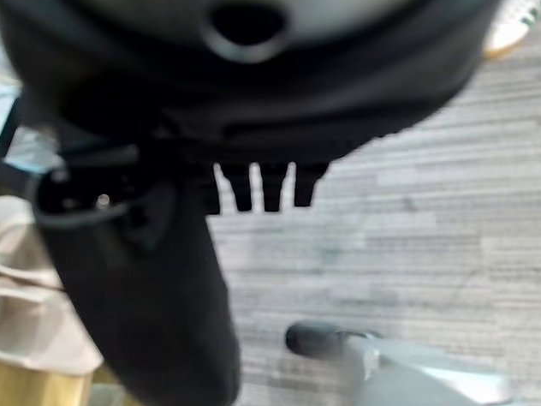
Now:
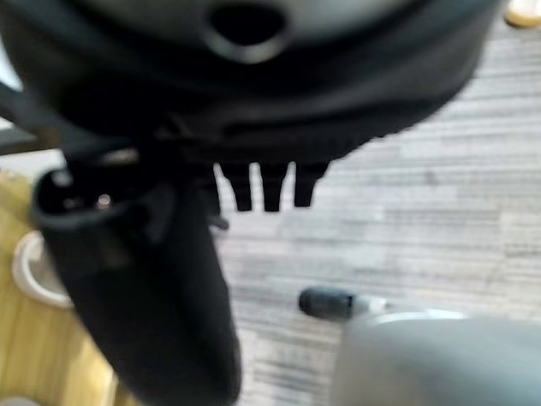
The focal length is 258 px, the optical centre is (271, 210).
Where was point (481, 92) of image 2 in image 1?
[450, 120]
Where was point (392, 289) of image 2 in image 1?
[380, 320]
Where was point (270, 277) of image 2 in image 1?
[255, 313]
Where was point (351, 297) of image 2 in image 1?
[340, 332]
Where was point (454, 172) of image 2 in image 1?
[432, 198]
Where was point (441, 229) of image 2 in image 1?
[424, 255]
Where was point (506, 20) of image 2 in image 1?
hidden
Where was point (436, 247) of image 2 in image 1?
[421, 275]
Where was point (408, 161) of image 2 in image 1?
[386, 188]
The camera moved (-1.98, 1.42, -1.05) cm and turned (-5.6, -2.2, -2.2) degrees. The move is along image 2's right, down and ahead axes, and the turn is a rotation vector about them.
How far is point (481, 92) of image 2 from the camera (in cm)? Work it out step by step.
Same point in image 1: (450, 120)
Lens distortion: small
Corrected for the turn = (450, 120) rotated by (5.6, 2.2, 2.2) degrees = (477, 95)
Disparity in x = 477 - 481 = -4 px, too small to triangulate
Depth ~ 55.0 cm
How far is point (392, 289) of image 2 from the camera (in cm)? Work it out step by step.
Same point in image 1: (380, 320)
Lens distortion: small
Corrected for the turn = (380, 320) rotated by (5.6, 2.2, 2.2) degrees = (384, 297)
Disparity in x = 384 - 392 = -8 px, too small to triangulate
Depth ~ 51.7 cm
